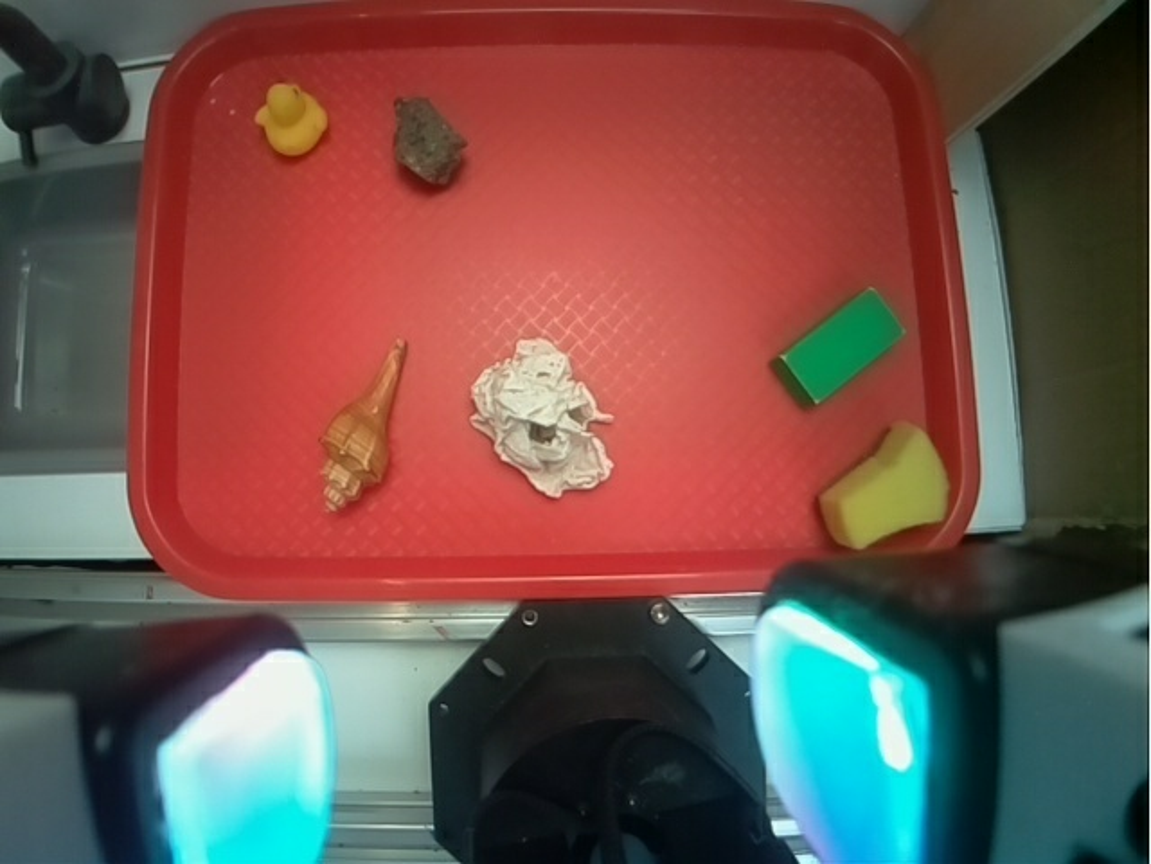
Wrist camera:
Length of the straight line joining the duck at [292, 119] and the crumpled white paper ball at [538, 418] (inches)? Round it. 8 in
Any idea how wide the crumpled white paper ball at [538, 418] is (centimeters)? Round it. 5 cm
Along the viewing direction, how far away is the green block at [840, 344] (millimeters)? 282 mm
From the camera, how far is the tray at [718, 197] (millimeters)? 296 mm
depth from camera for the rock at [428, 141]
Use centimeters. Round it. 28 cm
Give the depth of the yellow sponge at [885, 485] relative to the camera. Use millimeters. 270 mm
